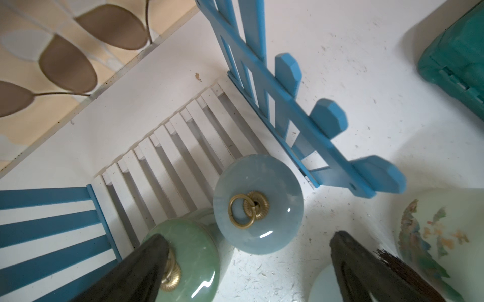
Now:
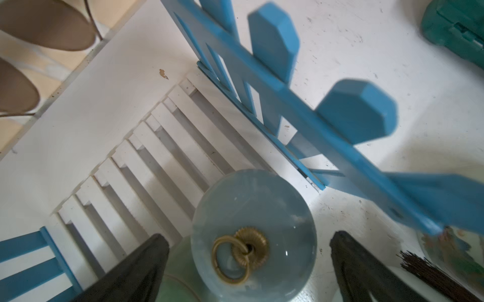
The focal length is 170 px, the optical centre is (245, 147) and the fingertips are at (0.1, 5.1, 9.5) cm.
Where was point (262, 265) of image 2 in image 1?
[262, 218]
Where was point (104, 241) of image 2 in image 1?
[135, 203]
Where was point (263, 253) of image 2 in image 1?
[264, 209]
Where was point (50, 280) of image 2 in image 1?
[89, 226]
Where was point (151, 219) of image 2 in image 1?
[175, 191]
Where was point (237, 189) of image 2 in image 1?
[249, 169]
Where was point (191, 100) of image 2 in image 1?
[218, 101]
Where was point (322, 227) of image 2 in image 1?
[315, 222]
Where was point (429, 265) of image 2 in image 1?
[402, 263]
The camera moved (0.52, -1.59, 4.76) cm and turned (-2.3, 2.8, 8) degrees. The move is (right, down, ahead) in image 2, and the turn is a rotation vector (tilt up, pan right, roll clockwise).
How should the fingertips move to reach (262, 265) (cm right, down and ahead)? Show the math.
Match in image 1: (262, 218)
Lens distortion: small
With the camera's turn undone = (262, 218) rotated by (2.3, -2.8, -8) degrees = (263, 207)
Shift in y = 207 − 265 = -58 px
Pixels from centre = 207 − 147 = 60 px
Depth = (focal length × move down − pixels from centre × move ahead) ÷ shift = (170 × (-1.59) − 60 × 4.76) ÷ (-58) = (-270.3 − 285.6) ÷ (-58) = -555.9 ÷ (-58) = 9.6 cm
Right of the camera ≈ 0.9 cm
Down from the camera ≈ 6.2 cm
Offset = (right, down, depth) − fingertips = (0.9, 6.2, 9.6) − (0.1, 5.1, 9.5) = (0.8, 1.1, 0.1) cm
Between the fingers? maybe
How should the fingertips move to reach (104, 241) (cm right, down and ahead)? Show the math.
Match in image 1: (135, 203)
Lens distortion: small
With the camera's turn undone = (135, 203) rotated by (2.3, -2.8, -8) degrees = (133, 213)
Shift in x = 133 − 104 = 29 px
Pixels from centre = 133 − 245 = -112 px
Depth = (focal length × move right − pixels from centre × move ahead) ÷ shift = (170 × 0.52 − (-112) × 4.76) ÷ 29 = (88.4 − (-533.12)) ÷ 29 = 621.52 ÷ 29 = 21.4 cm
Right of the camera ≈ -17.9 cm
Down from the camera ≈ 11.1 cm
Offset = (right, down, depth) − fingertips = (-17.9, 11.1, 21.4) − (0.1, 5.1, 9.5) = (-18.0, 6.0, 11.9) cm
Between the fingers? no
